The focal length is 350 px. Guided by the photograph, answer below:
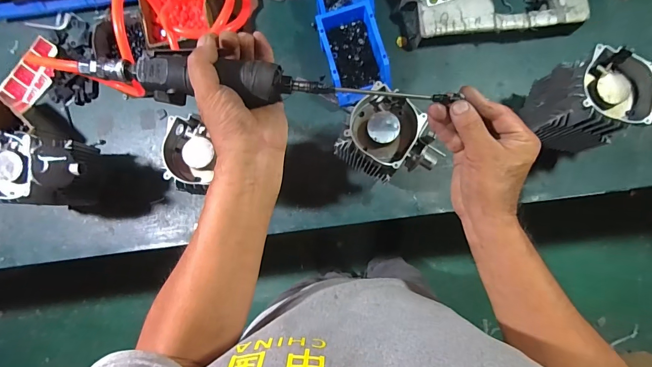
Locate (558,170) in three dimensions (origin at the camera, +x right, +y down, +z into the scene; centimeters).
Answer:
(48.9, -2.7, 73.8)

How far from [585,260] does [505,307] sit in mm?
1394

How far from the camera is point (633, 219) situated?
4.573 feet

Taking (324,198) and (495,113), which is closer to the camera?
(495,113)

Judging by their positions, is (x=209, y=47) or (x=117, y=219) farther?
(x=117, y=219)

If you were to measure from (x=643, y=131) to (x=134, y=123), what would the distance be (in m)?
1.088

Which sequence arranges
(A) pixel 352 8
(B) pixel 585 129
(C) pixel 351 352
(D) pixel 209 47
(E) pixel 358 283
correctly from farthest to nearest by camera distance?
1. (A) pixel 352 8
2. (B) pixel 585 129
3. (E) pixel 358 283
4. (D) pixel 209 47
5. (C) pixel 351 352

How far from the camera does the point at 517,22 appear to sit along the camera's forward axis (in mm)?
711

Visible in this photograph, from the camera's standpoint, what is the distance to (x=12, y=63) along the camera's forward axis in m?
0.826

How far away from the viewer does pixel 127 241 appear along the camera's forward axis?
74.5 centimetres

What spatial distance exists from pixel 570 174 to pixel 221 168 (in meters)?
0.735

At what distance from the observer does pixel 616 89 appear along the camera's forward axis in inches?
21.88

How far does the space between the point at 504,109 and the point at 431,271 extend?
115.4cm

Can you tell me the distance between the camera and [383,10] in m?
0.785

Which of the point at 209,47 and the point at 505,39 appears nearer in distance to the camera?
the point at 209,47

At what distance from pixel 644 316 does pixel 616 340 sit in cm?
14.3

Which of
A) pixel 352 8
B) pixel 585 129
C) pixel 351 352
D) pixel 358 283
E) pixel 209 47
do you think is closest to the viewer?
pixel 351 352

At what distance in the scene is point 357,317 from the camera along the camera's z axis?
325mm

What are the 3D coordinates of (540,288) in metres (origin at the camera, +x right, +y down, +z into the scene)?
(0.206, 0.101, 0.336)

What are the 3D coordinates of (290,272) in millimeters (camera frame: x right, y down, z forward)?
(-143, 362, 1404)

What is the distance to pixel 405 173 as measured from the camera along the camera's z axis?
73.2 centimetres

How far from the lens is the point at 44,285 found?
140.2 cm

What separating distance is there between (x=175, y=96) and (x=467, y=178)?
31.1 cm
